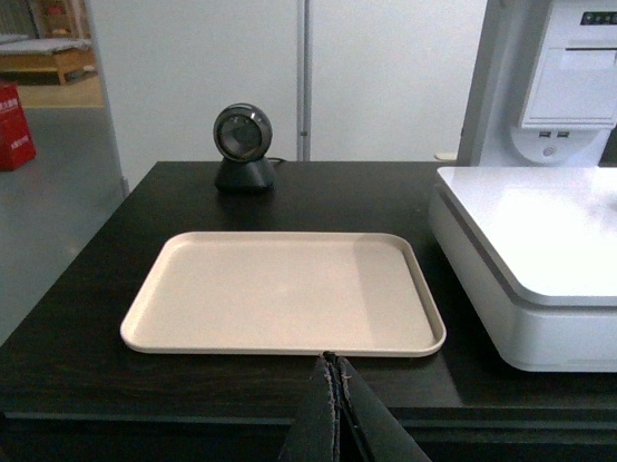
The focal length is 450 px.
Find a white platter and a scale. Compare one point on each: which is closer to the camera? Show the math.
White platter: pixel (219, 292), depth ~ 49.1 cm
Scale: pixel (541, 311), depth ~ 34.0 cm
Comparison: 34.0 < 49.1
Closer to the camera: scale
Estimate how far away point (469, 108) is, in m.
0.662
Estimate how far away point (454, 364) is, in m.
0.392
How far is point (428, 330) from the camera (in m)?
0.428
